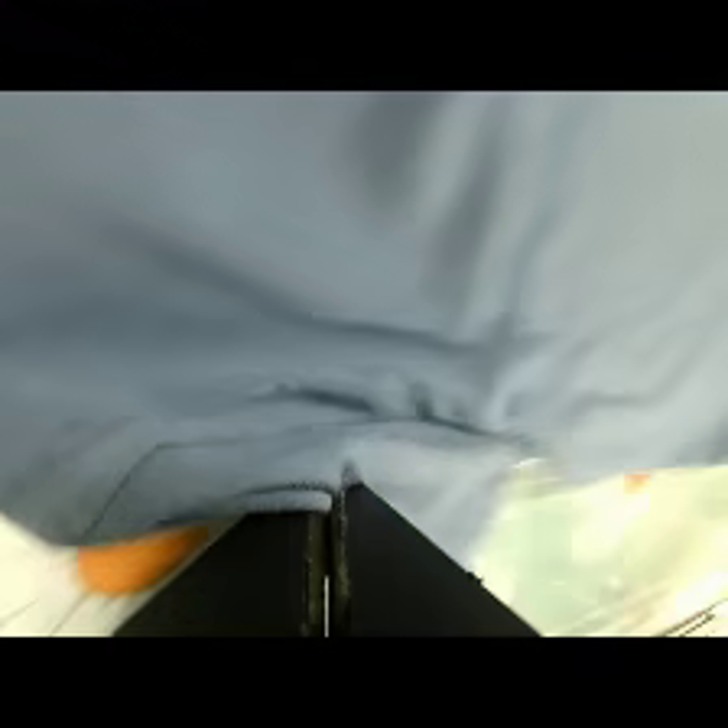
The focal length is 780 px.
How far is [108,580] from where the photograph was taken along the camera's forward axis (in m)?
0.201

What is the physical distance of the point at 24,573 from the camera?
183mm

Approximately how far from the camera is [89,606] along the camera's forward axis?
200 mm
